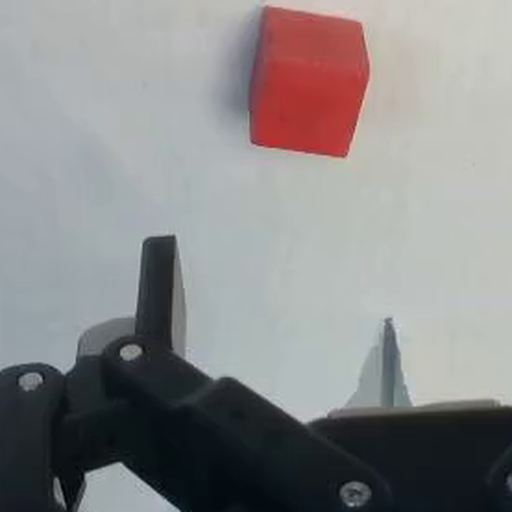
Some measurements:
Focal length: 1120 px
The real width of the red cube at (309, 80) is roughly 5.2 cm.
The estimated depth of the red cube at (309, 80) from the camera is 52.8 cm.
